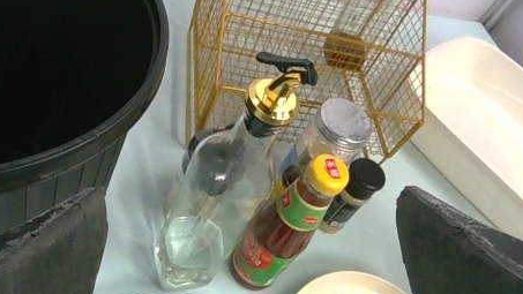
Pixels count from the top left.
1. In the camera image, which one lacks the other on its right side: the gold pourer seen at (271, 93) or the black-lidded jar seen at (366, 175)?
the black-lidded jar
2. If the robot clears objects from right to left in the image, which does it pick first, the black-lidded jar or the gold pourer?
the black-lidded jar
3. With two side-by-side cameras at this spot, which would have the smaller pixel offset between views: the gold pourer or the black-lidded jar?
the black-lidded jar
4. To make 'the black-lidded jar is ___ the camera than the gold pourer' true, which would you put in the blank, farther from or closer to?
farther from
